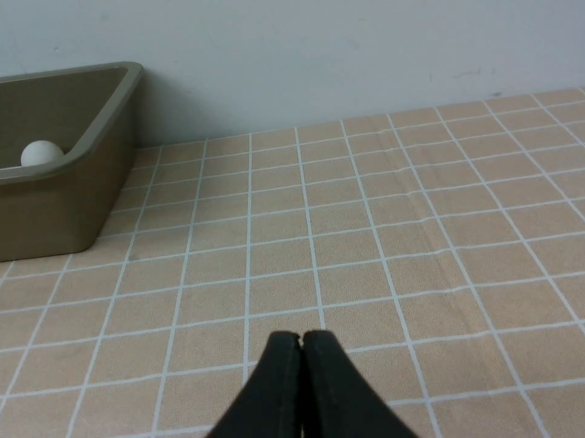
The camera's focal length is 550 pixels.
- closest between the spot at (225, 45) and the spot at (40, 169): The spot at (40, 169).
- pixel of the box: (2, 206)
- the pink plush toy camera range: Not in the image.
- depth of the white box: Not in the image.
